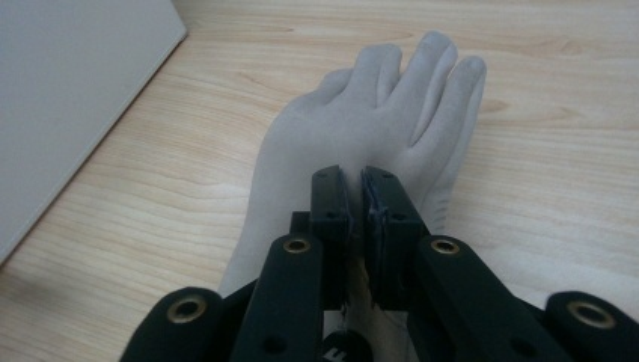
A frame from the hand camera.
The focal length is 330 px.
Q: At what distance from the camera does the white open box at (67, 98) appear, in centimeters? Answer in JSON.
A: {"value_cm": 20.8}
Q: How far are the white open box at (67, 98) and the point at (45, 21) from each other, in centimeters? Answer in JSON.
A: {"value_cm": 4.4}
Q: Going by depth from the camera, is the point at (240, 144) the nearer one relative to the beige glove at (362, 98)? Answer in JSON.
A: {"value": false}
